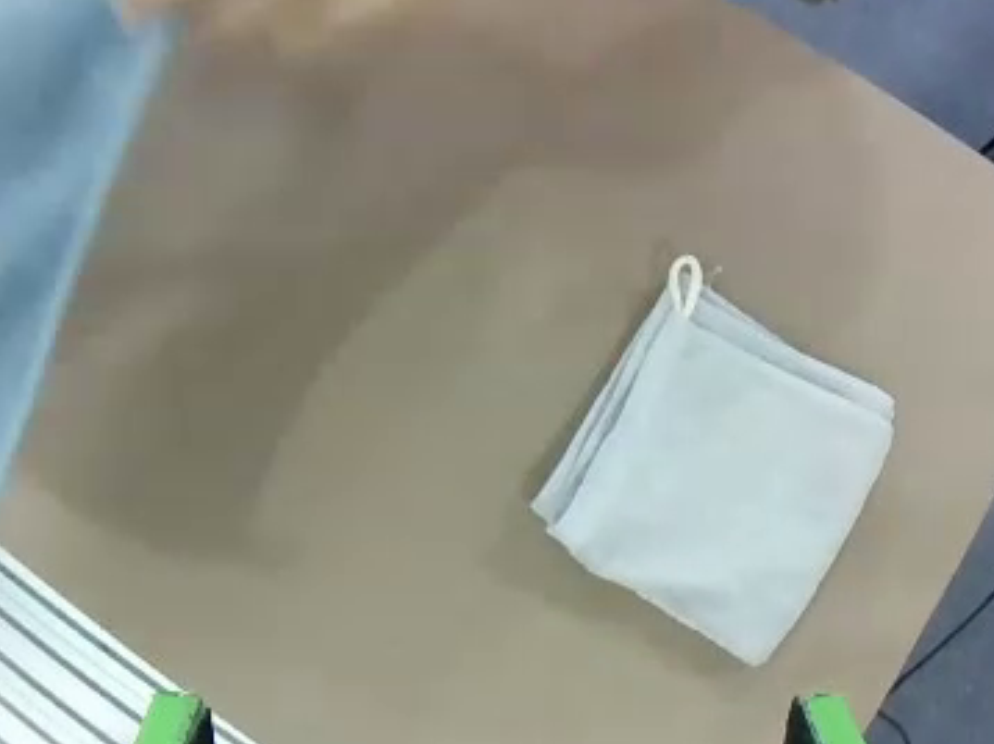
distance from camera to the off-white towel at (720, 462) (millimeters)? Somewhere near 587 millimeters.
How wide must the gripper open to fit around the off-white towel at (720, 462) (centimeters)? My estimate is 17.4 centimeters.
